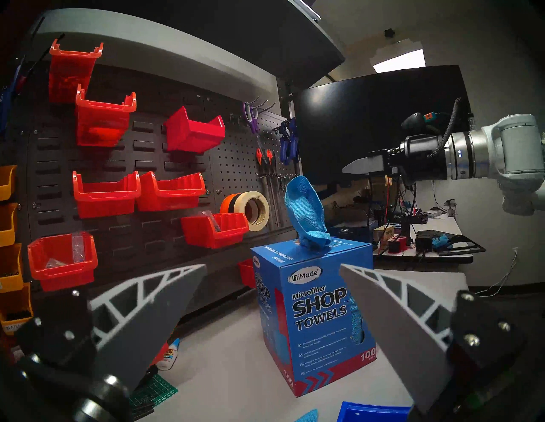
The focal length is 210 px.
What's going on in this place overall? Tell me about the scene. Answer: This looks like a workshop or robotics lab, seen from between two gripper fingers over a white work surface. A blue and red box stands in the middle, with a dark pegboard holding bins, tape rolls and hand tools behind it to the left. On the right, part of a white and grey robot arm reaches in, with a cluttered table and a large dark panel beyond it.
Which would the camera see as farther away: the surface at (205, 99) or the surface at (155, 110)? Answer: The surface at (205, 99)
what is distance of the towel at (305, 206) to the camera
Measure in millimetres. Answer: Approximately 355 millimetres
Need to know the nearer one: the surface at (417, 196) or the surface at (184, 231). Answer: The surface at (184, 231)
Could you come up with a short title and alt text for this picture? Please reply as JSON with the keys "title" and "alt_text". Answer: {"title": "Gripper at the Workbench", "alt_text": "A wide-angle view between two gripper fingers of a box of shop towels on a white table, with red bins on a dark wall panel and a robot arm to the right."}
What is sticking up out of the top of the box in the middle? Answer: A blue towel
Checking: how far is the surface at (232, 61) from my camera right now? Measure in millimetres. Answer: Approximately 869 millimetres
